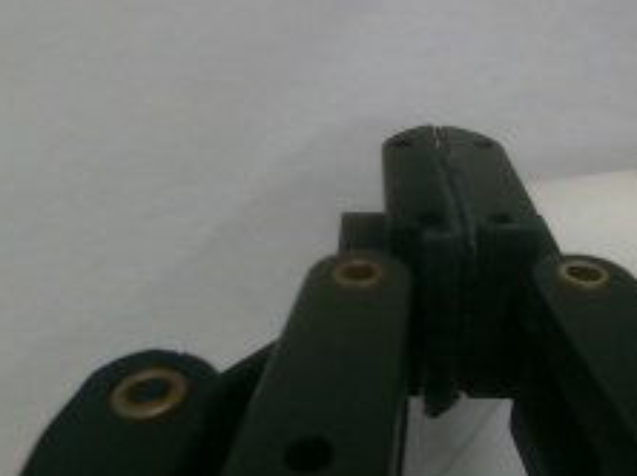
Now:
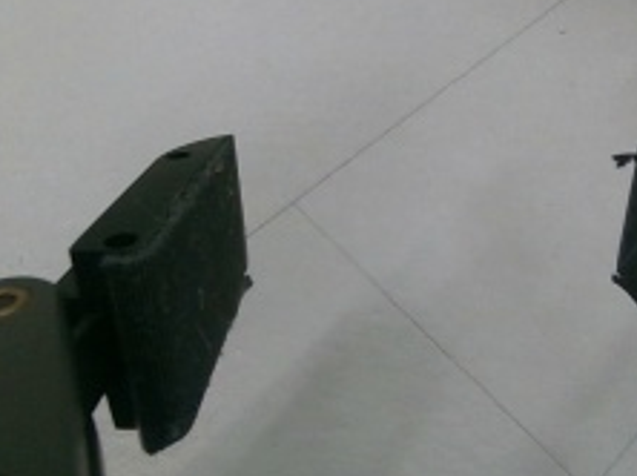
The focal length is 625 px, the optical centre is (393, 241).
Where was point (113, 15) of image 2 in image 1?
out of view
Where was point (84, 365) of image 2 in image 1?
on the gripper
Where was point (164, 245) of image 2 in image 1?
on the gripper
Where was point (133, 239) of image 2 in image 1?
on the gripper
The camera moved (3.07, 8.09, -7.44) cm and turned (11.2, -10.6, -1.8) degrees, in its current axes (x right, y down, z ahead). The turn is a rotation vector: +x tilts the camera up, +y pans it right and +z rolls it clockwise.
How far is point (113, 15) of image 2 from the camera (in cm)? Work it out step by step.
In image 1: out of view, so can't triangulate
Depth by eye ≈ 18.8 cm
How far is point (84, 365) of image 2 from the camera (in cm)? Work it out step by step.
In image 1: it moves with the camera, so can't triangulate
Depth by eye ≈ 7.8 cm
